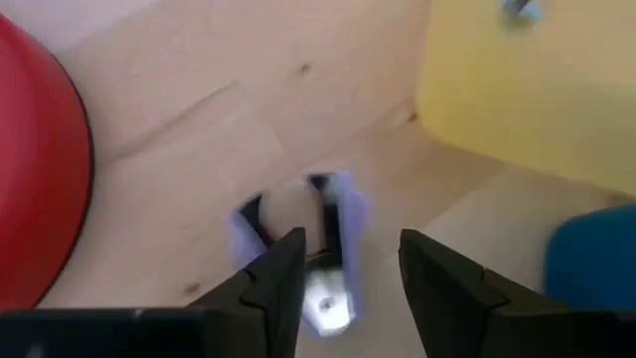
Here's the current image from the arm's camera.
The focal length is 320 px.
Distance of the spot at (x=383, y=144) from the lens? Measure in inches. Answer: It's 5.3 inches away.
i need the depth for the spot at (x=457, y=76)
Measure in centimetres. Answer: Estimated at 14.5 centimetres.
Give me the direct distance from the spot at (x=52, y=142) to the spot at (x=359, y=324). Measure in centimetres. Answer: Estimated: 12.4 centimetres.
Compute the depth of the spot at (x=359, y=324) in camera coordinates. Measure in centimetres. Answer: Roughly 12.1 centimetres.
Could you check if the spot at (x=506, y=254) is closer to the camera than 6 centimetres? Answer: Nope.
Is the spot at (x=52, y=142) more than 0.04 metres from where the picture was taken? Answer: Yep.
